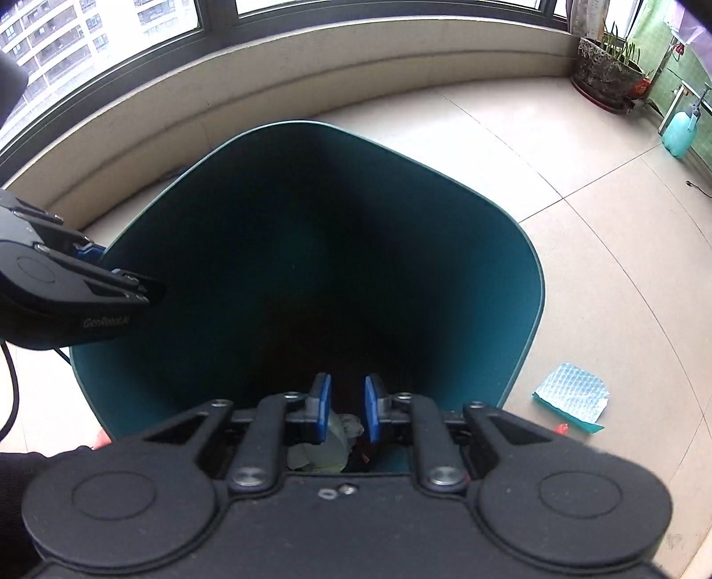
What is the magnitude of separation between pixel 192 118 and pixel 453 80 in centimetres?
67.6

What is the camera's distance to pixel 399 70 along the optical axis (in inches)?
25.63

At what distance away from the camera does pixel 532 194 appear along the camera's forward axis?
555 millimetres

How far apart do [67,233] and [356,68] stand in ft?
2.28

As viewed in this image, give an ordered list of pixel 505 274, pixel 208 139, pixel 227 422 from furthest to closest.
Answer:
1. pixel 208 139
2. pixel 505 274
3. pixel 227 422

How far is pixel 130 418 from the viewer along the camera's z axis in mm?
146

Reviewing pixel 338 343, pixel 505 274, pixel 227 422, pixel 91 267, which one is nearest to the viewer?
pixel 227 422

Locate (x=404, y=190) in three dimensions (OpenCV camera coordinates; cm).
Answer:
(3.5, -7.4, 20.6)

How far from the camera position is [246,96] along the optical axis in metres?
0.55

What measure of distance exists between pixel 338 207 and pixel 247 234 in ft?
0.25

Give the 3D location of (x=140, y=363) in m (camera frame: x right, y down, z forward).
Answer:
(-0.147, 0.040, 0.199)

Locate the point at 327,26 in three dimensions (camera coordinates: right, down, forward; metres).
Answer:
(-0.045, -0.563, 0.500)

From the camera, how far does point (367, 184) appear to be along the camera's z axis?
0.741 feet

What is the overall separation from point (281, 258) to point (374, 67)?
60.0 cm

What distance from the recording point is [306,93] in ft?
1.98

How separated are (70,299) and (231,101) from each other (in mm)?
618

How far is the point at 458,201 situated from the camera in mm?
174

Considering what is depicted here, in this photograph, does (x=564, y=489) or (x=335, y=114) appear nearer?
(x=564, y=489)

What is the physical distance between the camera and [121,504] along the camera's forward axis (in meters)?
0.04

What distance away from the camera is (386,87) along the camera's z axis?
676 millimetres

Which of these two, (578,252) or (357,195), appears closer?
(357,195)

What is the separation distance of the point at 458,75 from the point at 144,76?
772 millimetres

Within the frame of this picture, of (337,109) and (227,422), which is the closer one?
(227,422)
